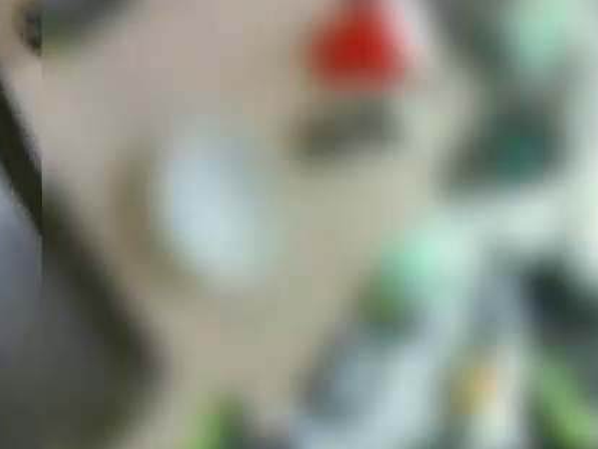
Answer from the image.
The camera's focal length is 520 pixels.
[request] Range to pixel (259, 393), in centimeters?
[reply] Maybe 42.5cm.
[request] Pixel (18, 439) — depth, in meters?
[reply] Pixel (18, 439) sits about 0.261m away.
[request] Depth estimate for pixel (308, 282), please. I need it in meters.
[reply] Depth: 0.493m.
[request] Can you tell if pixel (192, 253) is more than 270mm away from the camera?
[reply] Yes
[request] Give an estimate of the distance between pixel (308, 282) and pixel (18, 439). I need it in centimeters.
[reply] approx 30.0cm
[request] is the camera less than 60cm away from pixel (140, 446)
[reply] Yes
